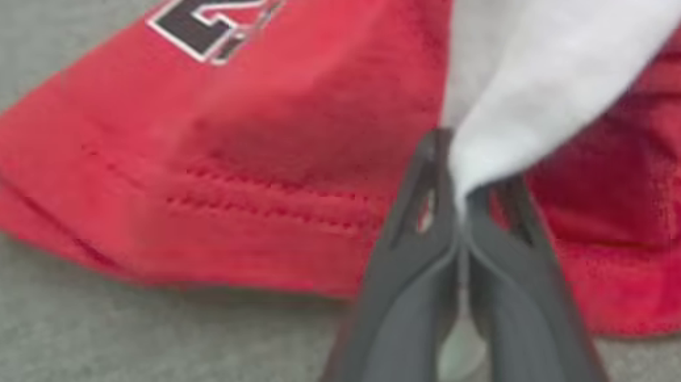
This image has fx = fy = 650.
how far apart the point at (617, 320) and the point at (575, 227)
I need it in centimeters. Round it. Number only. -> 2
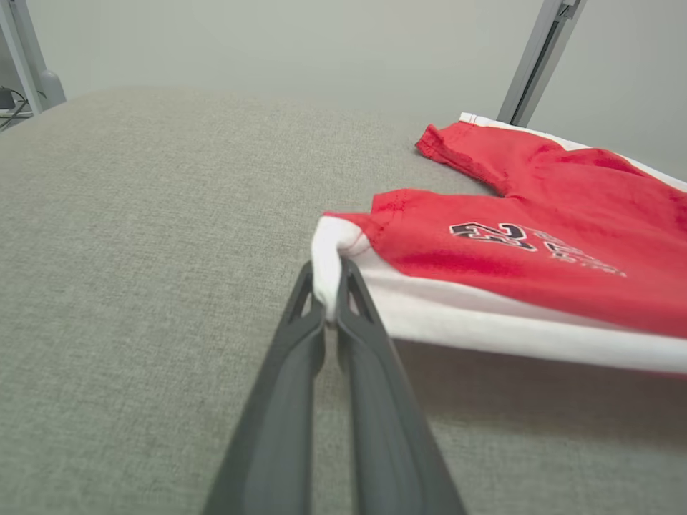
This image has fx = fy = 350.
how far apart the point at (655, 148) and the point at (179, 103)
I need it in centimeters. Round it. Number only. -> 88
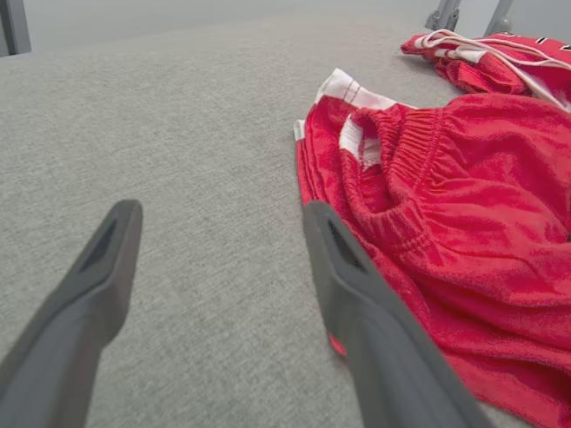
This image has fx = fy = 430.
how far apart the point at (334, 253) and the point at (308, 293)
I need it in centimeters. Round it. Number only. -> 9
